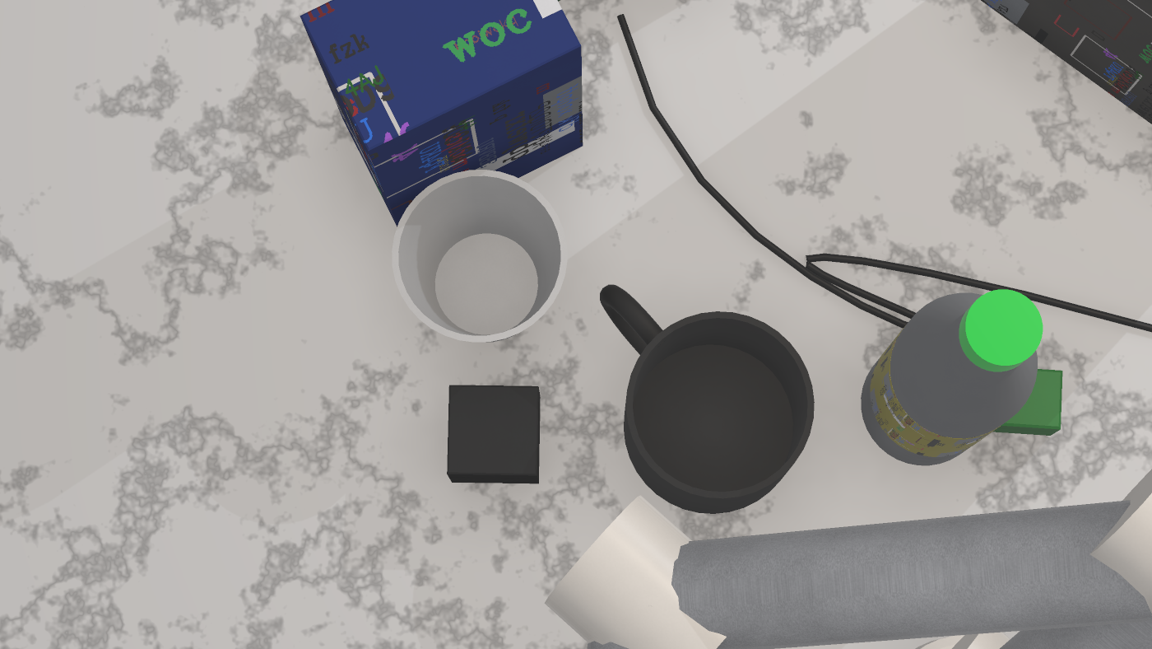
(1) How far apart are the box at <450, 86> and the cube at <494, 434> in real space, point to point? Tell me briefly.
Solution: My estimate is 19.0cm.
(2) How far apart are the spot at <505, 262> and the bottle at <953, 375> in real space, point to point? Tell me briefly.
Solution: My estimate is 26.8cm.
(3) How far apart are the spot at <964, 561> and the mug at <711, 405> in real space, point to point? Tell me briefly.
Solution: My estimate is 26.5cm.
(4) How far apart are the spot at <443, 191> and the spot at <328, 161> in real space, point to point? Tell me briefly.
Solution: My estimate is 9.8cm.
(5) How far apart are the spot at <220, 7> and the spot at <262, 153> in real space, point to point? Tell me briefly.
Solution: My estimate is 7.7cm.
(6) What distance separates the spot at <328, 161> from the camera? Tell me briefly.
Solution: I'd say 118.2cm.
(7) please estimate depth for the mug at <711, 405>
Tell me briefly.
Solution: I'd say 115.8cm.
